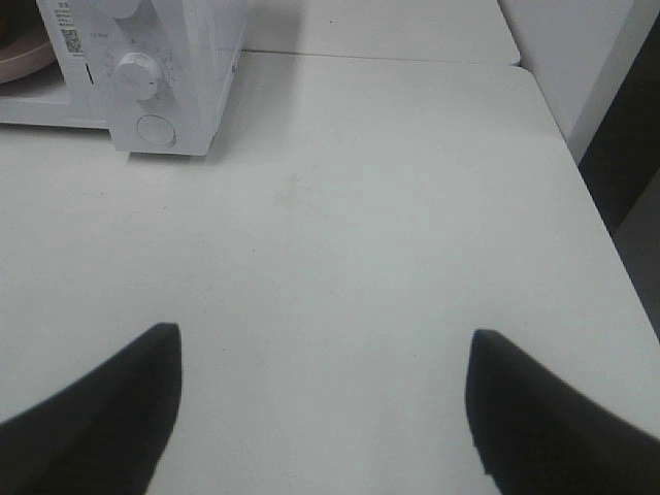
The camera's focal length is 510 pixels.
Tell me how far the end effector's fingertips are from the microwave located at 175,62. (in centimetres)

39.7 cm

